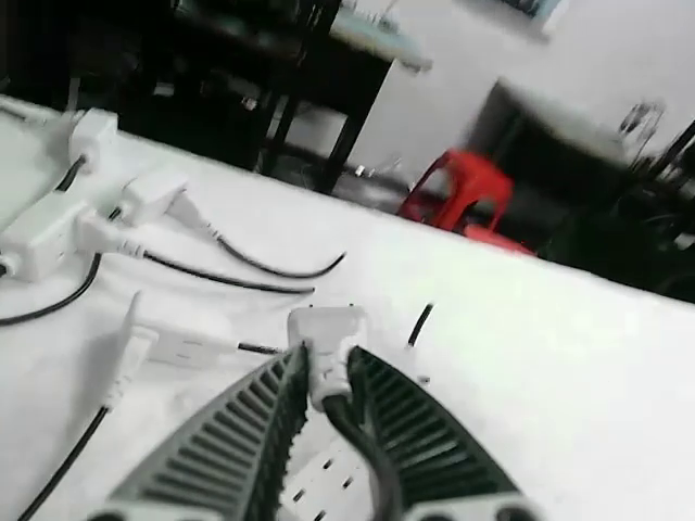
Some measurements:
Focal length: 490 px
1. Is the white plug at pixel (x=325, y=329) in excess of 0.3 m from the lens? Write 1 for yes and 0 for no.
0
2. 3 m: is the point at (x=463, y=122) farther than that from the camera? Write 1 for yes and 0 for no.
0
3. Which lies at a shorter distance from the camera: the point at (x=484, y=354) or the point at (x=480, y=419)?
The point at (x=480, y=419).
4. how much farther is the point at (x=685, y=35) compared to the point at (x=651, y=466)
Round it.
Approx. 1.28 m.
